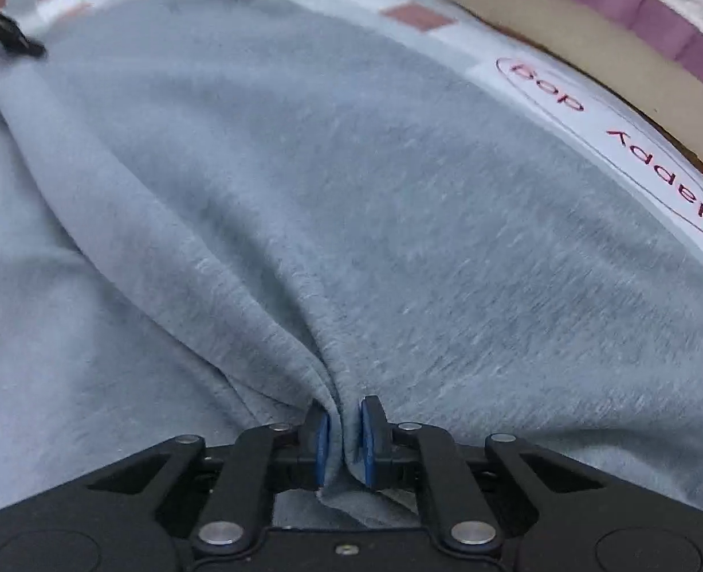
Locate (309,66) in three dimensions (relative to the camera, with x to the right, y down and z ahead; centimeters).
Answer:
(-2.8, -15.2, 27.2)

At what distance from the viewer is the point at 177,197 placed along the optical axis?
17.3cm

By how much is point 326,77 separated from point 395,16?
8.13 inches

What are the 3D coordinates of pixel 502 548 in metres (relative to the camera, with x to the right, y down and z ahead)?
(0.022, 0.038, 0.052)

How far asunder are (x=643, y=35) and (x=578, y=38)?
2.87 inches

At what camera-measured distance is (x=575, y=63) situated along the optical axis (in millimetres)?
366

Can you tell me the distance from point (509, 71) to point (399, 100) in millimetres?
173

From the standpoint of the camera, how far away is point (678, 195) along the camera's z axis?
0.925 ft

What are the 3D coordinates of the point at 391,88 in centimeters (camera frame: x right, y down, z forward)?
(2.6, -12.8, 25.8)

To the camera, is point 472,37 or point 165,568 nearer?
point 165,568

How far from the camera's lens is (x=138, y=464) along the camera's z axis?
7.4 cm

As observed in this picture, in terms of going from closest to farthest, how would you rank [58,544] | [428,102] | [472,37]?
[58,544] → [428,102] → [472,37]

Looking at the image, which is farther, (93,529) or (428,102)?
(428,102)

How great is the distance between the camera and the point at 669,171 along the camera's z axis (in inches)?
11.73

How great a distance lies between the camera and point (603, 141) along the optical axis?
0.303 metres

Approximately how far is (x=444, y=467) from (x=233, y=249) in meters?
0.116

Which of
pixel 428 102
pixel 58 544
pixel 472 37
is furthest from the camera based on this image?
pixel 472 37

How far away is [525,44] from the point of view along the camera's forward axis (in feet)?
1.273

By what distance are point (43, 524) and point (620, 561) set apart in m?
0.087

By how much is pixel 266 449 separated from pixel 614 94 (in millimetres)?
463

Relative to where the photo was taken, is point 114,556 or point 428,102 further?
point 428,102

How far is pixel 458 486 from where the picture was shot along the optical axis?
67 mm

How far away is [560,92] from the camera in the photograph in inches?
13.26
